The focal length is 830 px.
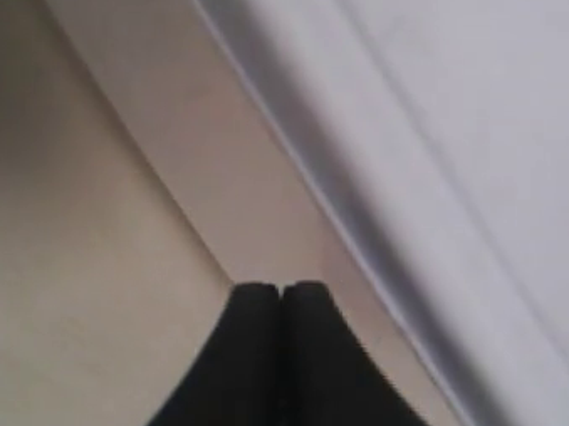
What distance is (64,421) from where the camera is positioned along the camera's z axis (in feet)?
0.504

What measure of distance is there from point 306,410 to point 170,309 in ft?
0.275

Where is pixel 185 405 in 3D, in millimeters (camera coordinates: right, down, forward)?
(-10, 19, 86)

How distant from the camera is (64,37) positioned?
16.0 cm

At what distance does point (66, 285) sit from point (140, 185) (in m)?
0.024

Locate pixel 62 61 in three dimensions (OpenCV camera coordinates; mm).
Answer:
(-43, -30, 159)

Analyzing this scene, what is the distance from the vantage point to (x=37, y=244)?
154 millimetres

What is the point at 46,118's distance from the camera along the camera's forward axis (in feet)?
0.514

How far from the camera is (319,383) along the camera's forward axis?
0.296ft

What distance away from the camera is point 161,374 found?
16.4 centimetres

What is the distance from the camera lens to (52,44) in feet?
0.520

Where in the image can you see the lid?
[527,46]

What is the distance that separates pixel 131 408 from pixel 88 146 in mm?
50

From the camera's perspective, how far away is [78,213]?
159mm

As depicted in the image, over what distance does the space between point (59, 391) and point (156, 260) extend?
3.0 cm
